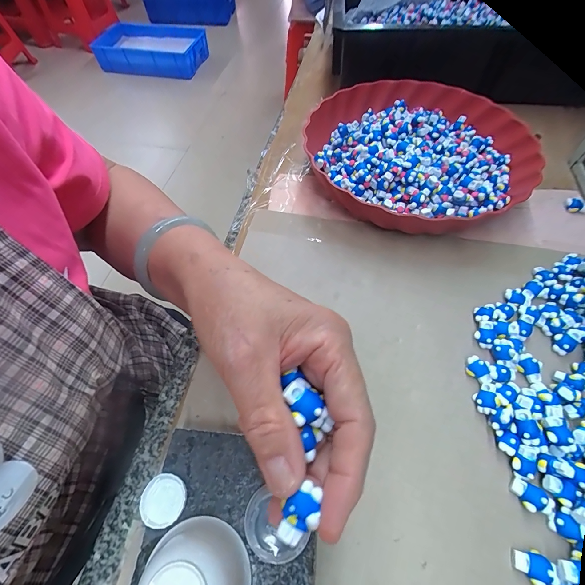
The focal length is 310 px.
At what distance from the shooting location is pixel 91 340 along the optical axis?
0.595 feet

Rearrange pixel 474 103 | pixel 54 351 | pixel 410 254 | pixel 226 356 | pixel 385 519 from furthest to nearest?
pixel 474 103, pixel 410 254, pixel 385 519, pixel 54 351, pixel 226 356

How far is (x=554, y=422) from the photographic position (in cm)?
21.2

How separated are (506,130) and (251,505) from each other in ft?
1.517

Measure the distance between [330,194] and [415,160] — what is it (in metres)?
0.092

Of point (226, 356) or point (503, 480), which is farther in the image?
point (503, 480)

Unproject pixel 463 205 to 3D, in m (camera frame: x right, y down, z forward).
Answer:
(0.170, -0.087, 0.312)

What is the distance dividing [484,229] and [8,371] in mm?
401

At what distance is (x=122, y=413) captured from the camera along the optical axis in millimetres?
260

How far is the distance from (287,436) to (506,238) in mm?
325

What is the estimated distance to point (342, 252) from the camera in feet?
1.062

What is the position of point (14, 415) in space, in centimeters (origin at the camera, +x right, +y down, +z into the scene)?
(-13.0, 5.8, 14.7)

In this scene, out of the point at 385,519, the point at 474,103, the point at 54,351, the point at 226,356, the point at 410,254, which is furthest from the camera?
the point at 474,103

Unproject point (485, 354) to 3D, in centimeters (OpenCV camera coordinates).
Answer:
(15.8, 5.0, 25.7)

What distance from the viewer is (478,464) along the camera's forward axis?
0.706 ft

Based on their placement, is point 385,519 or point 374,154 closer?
point 385,519

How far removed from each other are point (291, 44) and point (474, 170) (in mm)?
2253

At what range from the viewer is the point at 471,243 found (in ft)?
1.061

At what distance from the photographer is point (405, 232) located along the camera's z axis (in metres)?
0.321

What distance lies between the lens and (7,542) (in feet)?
0.465

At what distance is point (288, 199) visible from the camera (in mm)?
361

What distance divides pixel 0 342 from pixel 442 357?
0.284 m

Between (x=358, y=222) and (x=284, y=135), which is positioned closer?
(x=358, y=222)
